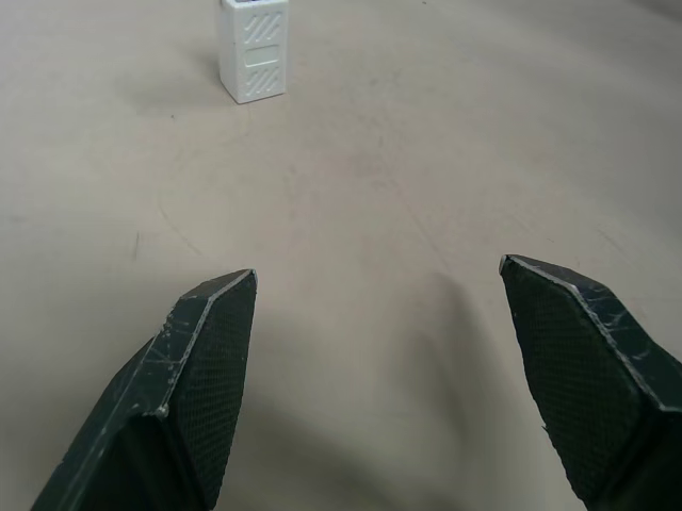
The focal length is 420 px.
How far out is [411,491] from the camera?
0.085 m

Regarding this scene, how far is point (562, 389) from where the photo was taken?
0.075 metres

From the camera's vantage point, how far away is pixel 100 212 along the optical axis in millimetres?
121

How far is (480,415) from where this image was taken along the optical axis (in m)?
0.095

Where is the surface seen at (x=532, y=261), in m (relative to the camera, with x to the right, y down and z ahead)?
(0.043, 0.001, 0.095)

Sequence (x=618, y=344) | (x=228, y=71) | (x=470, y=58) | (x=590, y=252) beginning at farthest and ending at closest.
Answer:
(x=470, y=58)
(x=228, y=71)
(x=590, y=252)
(x=618, y=344)

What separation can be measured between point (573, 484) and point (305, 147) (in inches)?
4.78

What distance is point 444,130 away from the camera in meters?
0.161

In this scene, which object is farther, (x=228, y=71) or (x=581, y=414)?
(x=228, y=71)

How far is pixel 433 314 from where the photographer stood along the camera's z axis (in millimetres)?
111

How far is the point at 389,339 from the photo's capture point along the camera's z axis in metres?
0.106

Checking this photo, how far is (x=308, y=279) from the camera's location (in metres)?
0.115

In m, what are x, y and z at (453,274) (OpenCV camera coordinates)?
(0.032, 0.005, 0.120)

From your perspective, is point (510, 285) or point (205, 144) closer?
point (510, 285)

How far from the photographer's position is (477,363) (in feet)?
0.341

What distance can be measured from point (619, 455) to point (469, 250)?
7.3cm

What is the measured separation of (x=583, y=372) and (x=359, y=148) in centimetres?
10.6

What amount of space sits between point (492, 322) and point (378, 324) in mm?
31

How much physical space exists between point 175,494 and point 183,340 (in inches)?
0.90

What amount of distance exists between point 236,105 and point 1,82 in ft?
0.265

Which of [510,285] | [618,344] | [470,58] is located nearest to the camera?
[618,344]

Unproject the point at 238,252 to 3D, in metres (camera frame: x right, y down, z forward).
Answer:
(-0.029, -0.001, 0.118)
